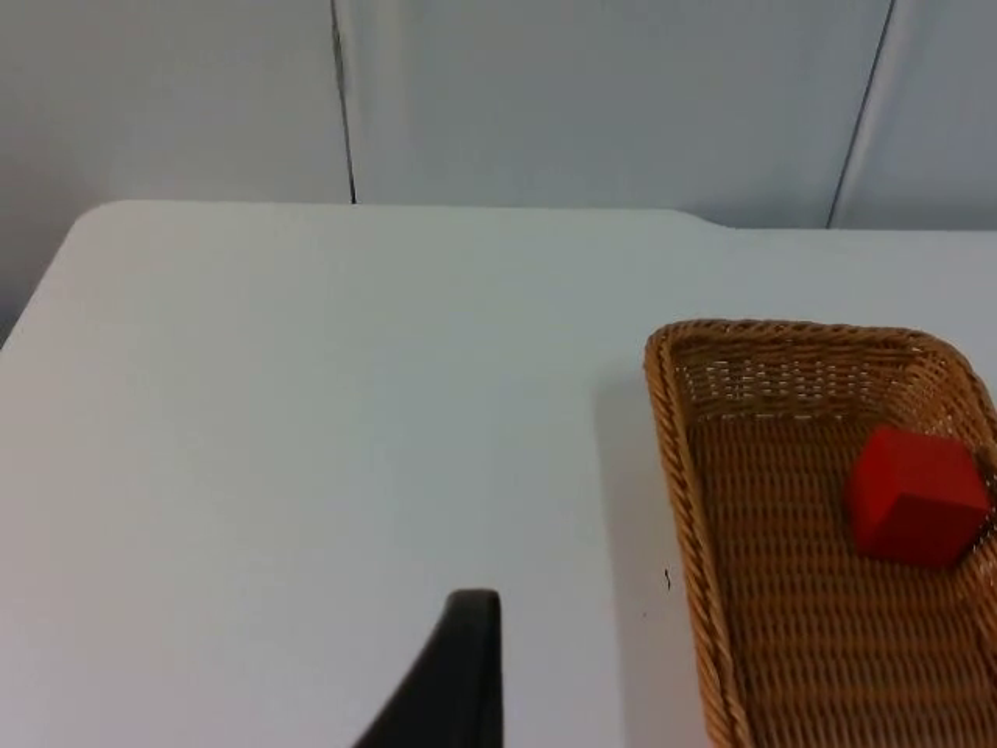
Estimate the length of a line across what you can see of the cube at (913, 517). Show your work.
Physical size ~ 6.9 cm
Opposite edges: (904, 565), (931, 435)
Size in pixels = sqrt((931 - 904)**2 + (565 - 435)**2) = 133 px
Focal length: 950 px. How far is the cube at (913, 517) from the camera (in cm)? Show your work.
Distance from the camera = focal length * physical size / size in pixels = 950 * 6.9 / 133 = 49.3 cm
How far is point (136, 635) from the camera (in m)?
0.475
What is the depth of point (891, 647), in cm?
11.3
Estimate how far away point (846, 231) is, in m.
0.776
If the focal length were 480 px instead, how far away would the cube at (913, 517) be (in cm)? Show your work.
Distance from the camera = focal length * physical size / size in pixels = 480 * 6.9 / 133 = 24.9 cm
